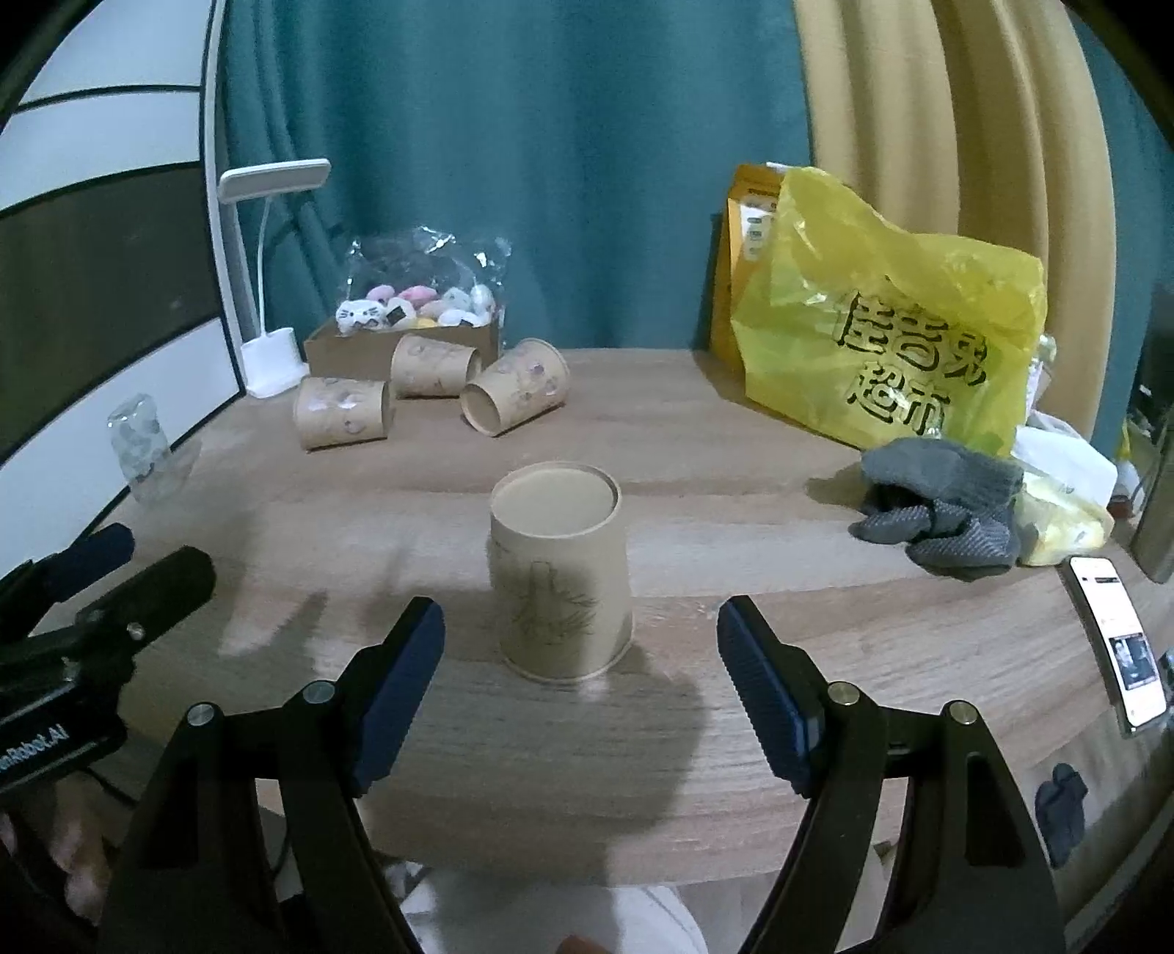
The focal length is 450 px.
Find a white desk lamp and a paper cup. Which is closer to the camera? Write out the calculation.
White desk lamp: pixel (275, 365), depth ≈ 53.2 cm
Paper cup: pixel (556, 525), depth ≈ 17.1 cm
Depths: 17.1 < 53.2
Closer: paper cup
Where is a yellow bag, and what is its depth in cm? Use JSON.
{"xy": [874, 332], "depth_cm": 34.0}
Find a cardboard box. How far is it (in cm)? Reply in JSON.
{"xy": [360, 356], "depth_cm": 49.9}
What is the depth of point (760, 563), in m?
0.256
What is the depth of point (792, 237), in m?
0.346
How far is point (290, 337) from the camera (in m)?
0.542
